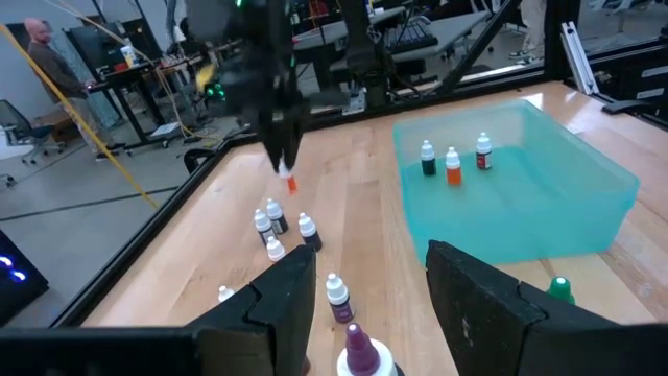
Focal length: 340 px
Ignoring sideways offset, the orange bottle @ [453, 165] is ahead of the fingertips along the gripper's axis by 31.5 cm.
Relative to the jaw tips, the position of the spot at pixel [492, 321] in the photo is lower.
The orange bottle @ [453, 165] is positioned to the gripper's right.
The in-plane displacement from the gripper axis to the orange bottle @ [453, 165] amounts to 13.5 cm to the right and 5.9 cm down.
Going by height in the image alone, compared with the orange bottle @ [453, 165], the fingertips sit lower.
